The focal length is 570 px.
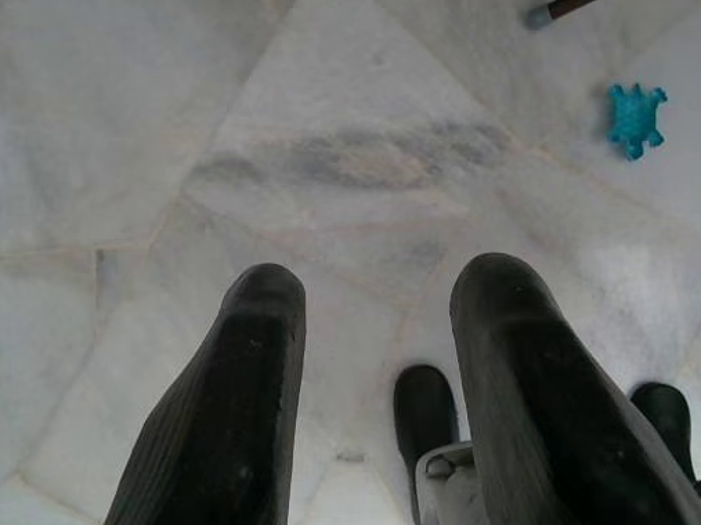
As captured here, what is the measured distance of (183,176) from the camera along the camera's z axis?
0.681m

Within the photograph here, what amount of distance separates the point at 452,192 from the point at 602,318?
0.228 m

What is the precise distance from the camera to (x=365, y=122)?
2.241 feet

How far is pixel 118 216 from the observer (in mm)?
678

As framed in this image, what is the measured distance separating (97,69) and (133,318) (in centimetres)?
31.8

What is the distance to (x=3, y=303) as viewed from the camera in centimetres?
67.0

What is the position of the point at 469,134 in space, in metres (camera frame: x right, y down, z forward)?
(0.145, -0.155, 0.679)

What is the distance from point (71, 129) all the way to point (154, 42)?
15.1cm

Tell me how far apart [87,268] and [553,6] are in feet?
2.094

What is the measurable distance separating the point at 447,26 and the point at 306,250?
33.0cm

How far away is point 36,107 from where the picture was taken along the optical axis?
0.693 m

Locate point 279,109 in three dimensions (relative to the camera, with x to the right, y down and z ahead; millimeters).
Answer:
(-86, -188, 686)

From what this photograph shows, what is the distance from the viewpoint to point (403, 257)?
66.8 centimetres

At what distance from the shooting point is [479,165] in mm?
675

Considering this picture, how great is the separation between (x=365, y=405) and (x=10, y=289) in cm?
45.1

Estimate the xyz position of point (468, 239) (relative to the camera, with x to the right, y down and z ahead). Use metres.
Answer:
(0.140, -0.026, 0.668)

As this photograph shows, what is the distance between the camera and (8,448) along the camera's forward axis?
653 millimetres

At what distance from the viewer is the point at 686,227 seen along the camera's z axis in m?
0.669
